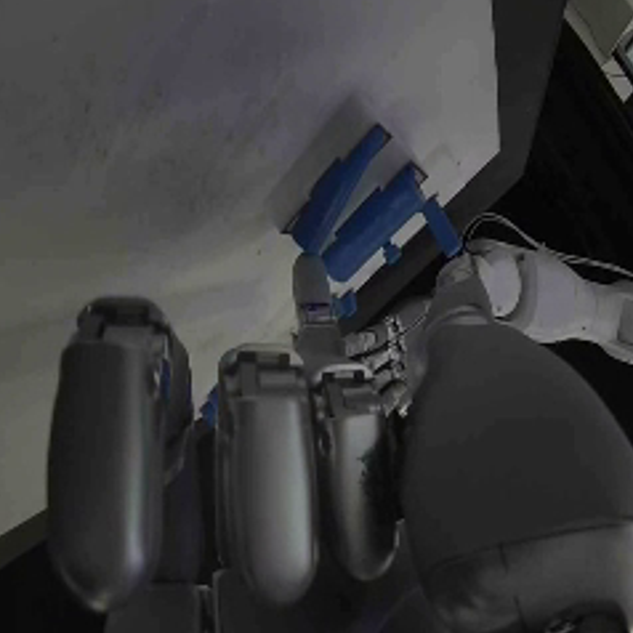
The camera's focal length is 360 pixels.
<question>Find the distance between the spot at pixel (283, 264) and the camera.</question>
<answer>21.5 cm</answer>
<question>From the camera's point of view, is the spot at pixel (392, 43) or the spot at pixel (216, 222) farther away?</question>
<answer>the spot at pixel (216, 222)</answer>
<question>The spot at pixel (511, 27) — depth?</question>
<answer>15.0 cm</answer>
<question>Camera distance of the spot at pixel (293, 227)?</question>
<answer>15.3 cm</answer>
<question>From the camera, how far is the spot at pixel (589, 235)?</question>
<answer>111.2 cm</answer>
